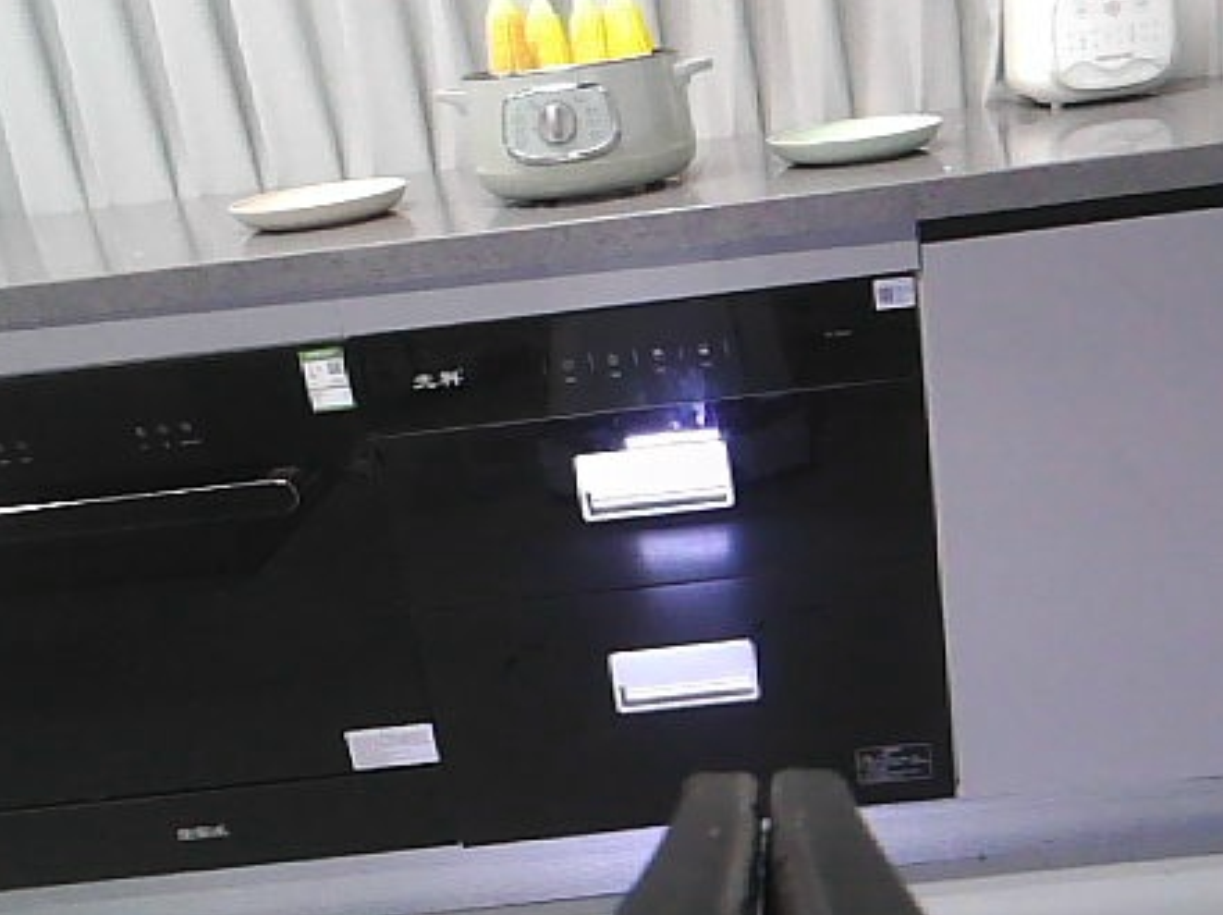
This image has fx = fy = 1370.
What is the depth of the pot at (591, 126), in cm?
148.5
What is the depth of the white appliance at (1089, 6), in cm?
169.4
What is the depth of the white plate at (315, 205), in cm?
148.3
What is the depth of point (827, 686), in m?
1.57
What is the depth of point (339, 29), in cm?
188.8
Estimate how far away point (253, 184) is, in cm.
196.6
